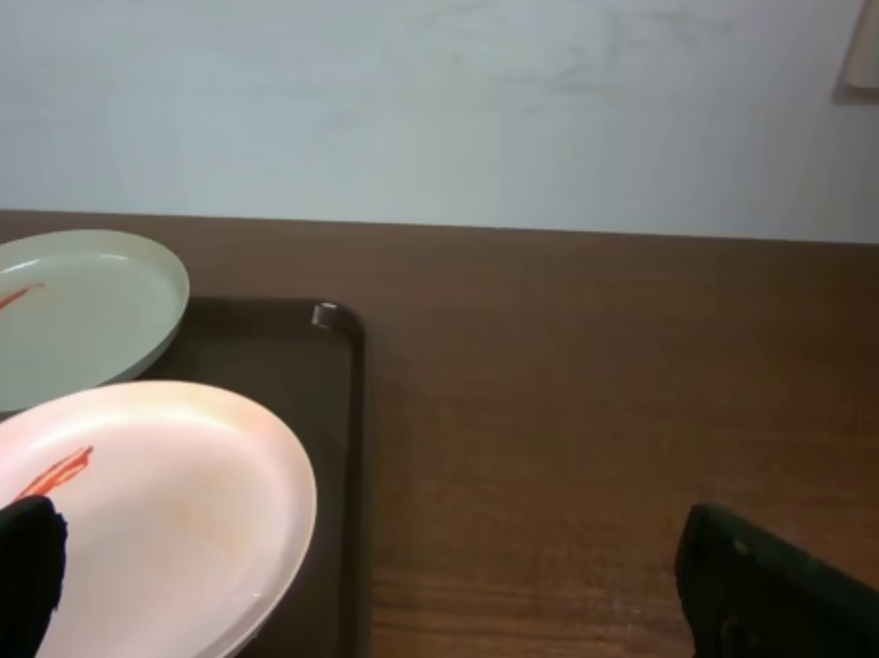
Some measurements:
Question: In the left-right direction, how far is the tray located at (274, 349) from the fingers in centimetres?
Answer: My estimate is 6.4 centimetres left.

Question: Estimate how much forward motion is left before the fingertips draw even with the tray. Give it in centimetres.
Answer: It's 30.4 centimetres.

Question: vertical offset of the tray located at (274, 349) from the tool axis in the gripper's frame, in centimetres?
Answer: Shift 13.9 centimetres down.

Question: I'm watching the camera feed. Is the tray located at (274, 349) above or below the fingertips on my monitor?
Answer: The tray located at (274, 349) appears above the fingertips in the camera image.

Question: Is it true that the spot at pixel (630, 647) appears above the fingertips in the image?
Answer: No.

